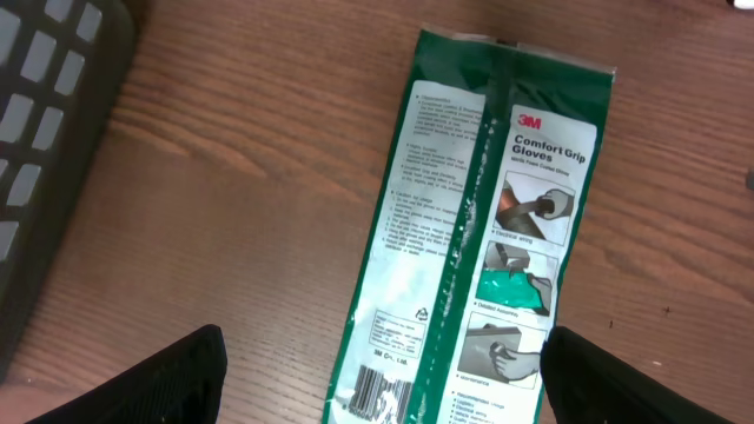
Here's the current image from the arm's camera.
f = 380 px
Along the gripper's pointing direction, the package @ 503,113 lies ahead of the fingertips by 18.9 cm.
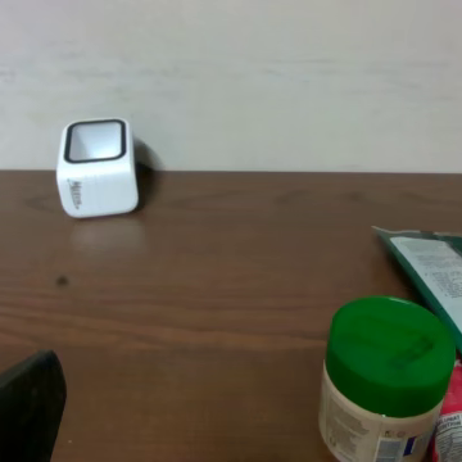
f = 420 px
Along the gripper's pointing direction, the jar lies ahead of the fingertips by 9.1 cm.
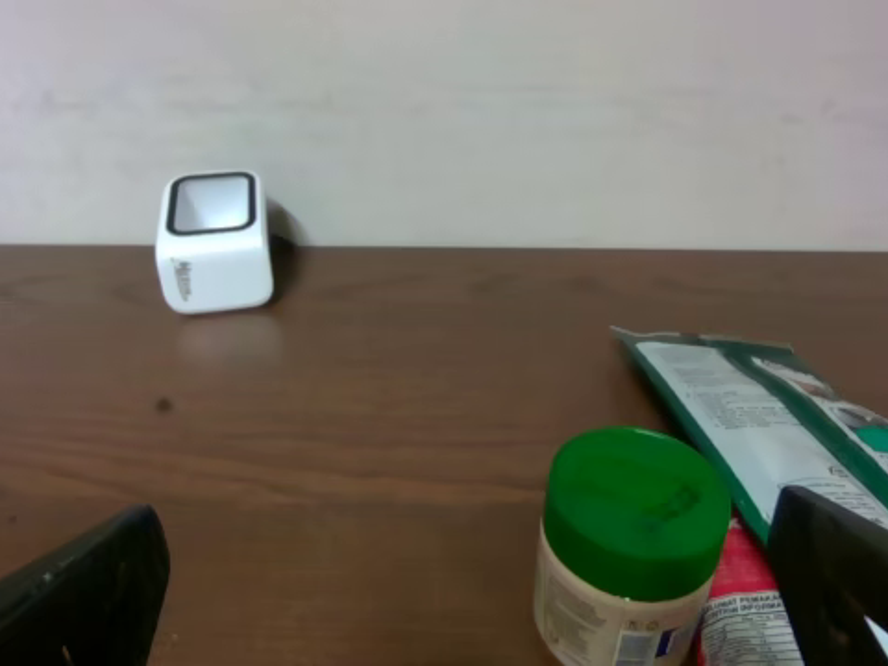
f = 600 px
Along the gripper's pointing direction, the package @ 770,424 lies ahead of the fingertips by 18.7 cm.
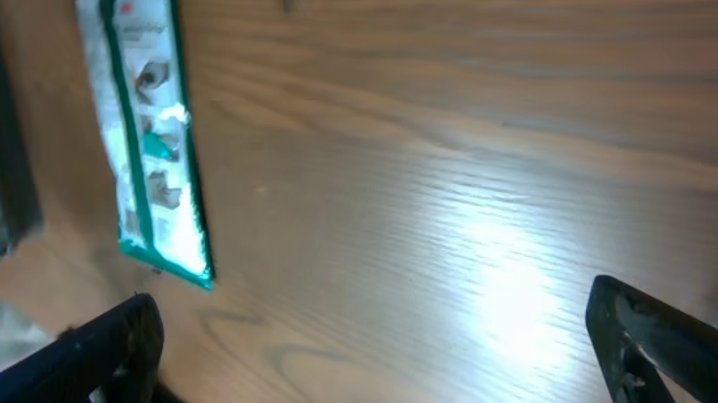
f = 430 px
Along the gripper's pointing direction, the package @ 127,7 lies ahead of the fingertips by 27.9 cm.
